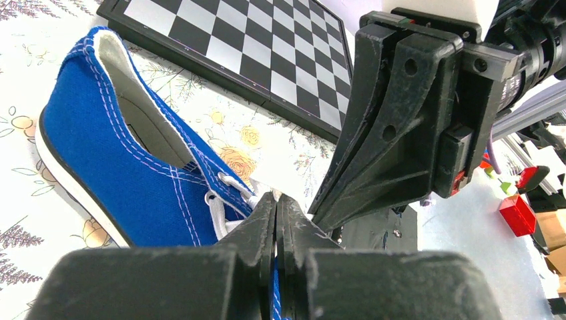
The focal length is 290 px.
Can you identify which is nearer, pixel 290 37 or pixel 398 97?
pixel 398 97

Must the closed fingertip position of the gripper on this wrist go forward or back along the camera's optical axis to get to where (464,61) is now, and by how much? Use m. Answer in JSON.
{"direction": "back", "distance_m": 0.025}

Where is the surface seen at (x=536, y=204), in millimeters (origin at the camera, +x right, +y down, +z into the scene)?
(1068, 176, 1201)

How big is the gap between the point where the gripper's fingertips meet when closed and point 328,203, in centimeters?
3.6

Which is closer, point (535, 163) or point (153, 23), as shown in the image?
point (153, 23)

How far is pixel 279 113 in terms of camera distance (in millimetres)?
318

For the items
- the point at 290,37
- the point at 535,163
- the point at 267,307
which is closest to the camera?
the point at 267,307

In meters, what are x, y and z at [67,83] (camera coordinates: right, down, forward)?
(-0.109, -0.040, 0.142)

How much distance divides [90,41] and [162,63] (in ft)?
0.434

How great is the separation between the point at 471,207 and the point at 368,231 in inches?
13.61

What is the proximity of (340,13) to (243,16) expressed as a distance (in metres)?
0.331

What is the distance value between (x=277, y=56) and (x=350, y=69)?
163mm

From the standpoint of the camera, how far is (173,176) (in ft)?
0.490

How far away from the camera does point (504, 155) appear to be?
0.809 meters

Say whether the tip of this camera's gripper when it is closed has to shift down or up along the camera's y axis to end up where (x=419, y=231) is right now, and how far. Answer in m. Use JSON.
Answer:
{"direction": "down", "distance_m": 0.073}

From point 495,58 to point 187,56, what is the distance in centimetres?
22.6

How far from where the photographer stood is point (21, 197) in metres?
0.155

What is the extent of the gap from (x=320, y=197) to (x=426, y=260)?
14.4cm

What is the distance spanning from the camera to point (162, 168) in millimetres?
147

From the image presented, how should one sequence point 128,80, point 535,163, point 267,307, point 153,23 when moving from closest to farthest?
point 267,307, point 128,80, point 153,23, point 535,163

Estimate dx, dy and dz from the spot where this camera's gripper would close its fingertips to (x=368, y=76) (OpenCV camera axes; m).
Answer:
(0.046, -0.064, 0.002)

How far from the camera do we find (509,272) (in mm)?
503

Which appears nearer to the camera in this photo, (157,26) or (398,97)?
(398,97)

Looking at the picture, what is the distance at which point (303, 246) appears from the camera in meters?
0.079

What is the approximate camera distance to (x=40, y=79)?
189mm

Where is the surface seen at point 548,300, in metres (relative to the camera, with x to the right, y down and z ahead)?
(0.499, 0.260, 0.539)

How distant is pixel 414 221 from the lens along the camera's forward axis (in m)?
0.382
